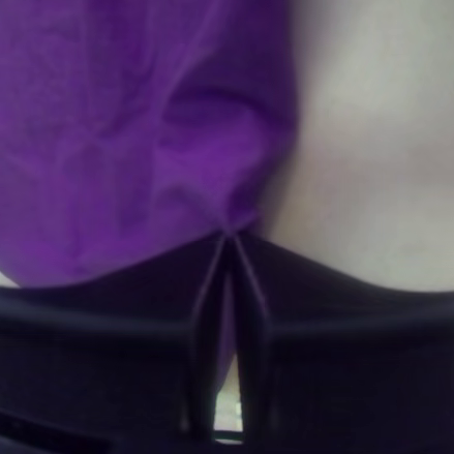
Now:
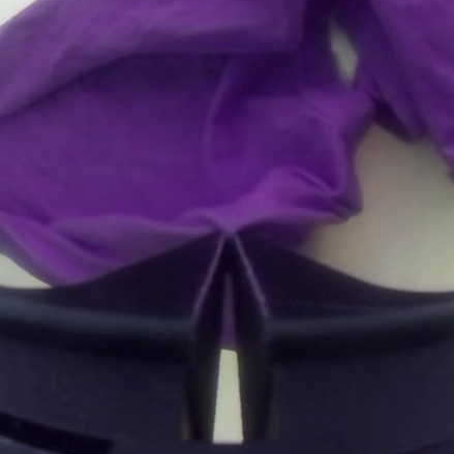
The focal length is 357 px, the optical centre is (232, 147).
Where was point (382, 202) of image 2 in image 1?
[362, 9]
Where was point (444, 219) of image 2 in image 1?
out of view
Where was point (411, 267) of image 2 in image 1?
[430, 126]
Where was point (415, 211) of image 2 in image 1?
[421, 22]
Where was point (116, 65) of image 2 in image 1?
out of view
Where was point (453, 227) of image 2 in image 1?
out of view
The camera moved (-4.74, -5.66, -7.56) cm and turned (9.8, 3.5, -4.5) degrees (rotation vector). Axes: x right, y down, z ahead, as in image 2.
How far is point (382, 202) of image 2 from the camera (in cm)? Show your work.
Match in image 1: (362, 9)
Lens distortion: too large to triangulate
Depth by eye ≈ 19.4 cm
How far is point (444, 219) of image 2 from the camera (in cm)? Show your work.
Match in image 1: out of view, so can't triangulate
Depth by eye ≈ 18.0 cm
